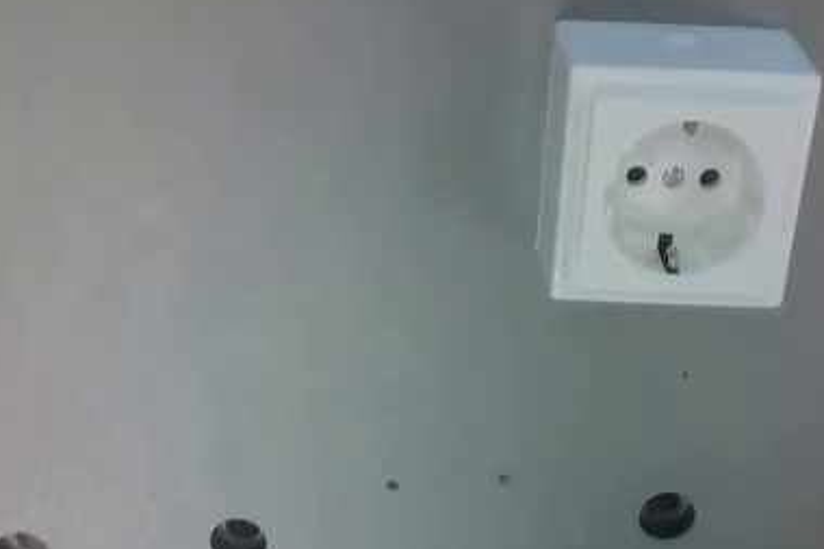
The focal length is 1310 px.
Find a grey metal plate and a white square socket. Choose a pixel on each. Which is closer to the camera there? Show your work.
Grey metal plate: pixel (157, 170), depth ≈ 36.6 cm
White square socket: pixel (677, 126), depth ≈ 31.8 cm
Depths: 31.8 < 36.6
Answer: white square socket
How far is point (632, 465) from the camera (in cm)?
41.0
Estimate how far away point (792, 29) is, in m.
0.349
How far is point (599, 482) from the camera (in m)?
0.413
